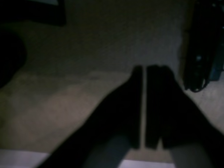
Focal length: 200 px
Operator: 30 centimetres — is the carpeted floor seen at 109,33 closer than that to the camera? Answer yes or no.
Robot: no
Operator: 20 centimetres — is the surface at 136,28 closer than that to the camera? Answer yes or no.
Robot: no
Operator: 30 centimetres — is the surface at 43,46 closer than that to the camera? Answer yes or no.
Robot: no
